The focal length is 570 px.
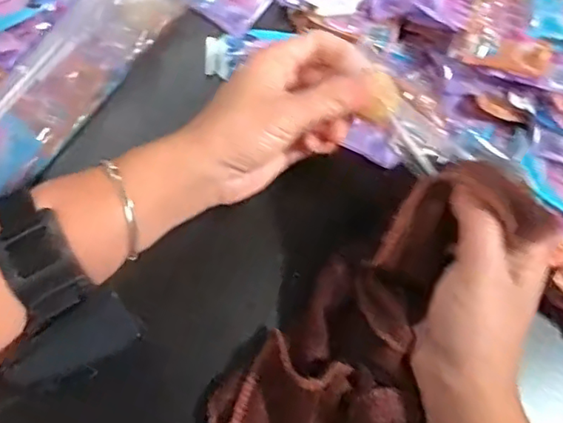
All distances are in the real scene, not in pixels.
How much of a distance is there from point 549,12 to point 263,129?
20.3 cm

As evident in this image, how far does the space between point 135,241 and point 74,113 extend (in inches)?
3.66

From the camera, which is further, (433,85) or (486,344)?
(433,85)

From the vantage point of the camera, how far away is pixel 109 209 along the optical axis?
0.292 m

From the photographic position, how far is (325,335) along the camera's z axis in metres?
0.335

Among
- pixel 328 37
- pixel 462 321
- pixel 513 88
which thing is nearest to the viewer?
pixel 462 321

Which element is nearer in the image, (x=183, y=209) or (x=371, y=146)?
(x=183, y=209)

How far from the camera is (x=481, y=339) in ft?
0.975

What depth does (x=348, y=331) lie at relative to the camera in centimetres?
33.6

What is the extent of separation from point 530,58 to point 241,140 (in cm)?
19.1

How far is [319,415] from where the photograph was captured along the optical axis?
32.1 cm

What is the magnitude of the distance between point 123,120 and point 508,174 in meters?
0.226

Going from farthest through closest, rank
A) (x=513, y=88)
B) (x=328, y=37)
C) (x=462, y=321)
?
(x=513, y=88) → (x=328, y=37) → (x=462, y=321)

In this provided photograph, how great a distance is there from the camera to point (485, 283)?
11.52 inches

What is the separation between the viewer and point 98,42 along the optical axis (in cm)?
34.2

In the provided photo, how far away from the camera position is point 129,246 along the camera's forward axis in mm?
306

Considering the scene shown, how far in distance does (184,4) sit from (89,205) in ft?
0.552

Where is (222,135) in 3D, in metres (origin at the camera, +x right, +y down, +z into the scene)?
(-0.032, -0.041, 0.302)

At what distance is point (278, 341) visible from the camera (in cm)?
32.9

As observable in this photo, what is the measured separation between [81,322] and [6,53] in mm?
174

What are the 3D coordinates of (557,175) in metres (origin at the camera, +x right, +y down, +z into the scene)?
(0.156, -0.022, 0.365)

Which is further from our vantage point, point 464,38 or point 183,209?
point 464,38

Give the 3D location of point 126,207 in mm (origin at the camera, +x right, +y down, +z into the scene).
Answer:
(-84, -2, 296)
